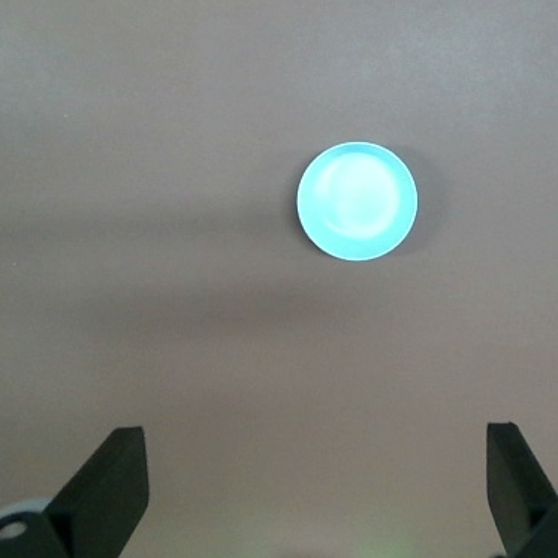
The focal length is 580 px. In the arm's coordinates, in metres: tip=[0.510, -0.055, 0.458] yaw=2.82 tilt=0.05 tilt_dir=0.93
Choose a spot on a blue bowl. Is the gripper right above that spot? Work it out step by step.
Blue bowl: pixel (356, 187)
Spot straight below the gripper: (347, 212)
Error right in the picture ≈ 0.010 m
Error up in the picture ≈ 0.026 m
Picture right, in the arm's axes = (cos(yaw), sin(yaw)) = (cos(2.82), sin(2.82)) = (-0.949, 0.316)
Picture up, in the arm's axes = (-sin(yaw), cos(yaw)) = (-0.316, -0.949)
Move = error right · picture right + error up · picture up = 0.010 · (-0.949, 0.316) + 0.026 · (-0.316, -0.949) = (-0.018, -0.022) m
Goal = tip + move = (0.510, -0.055) + (-0.018, -0.022) = (0.492, -0.077) m
Distance to move = √((-0.018)² + (-0.022)²) = 0.028 m
Lined up (within 0.02 m)? 0.028 ≥ 0.02, so no
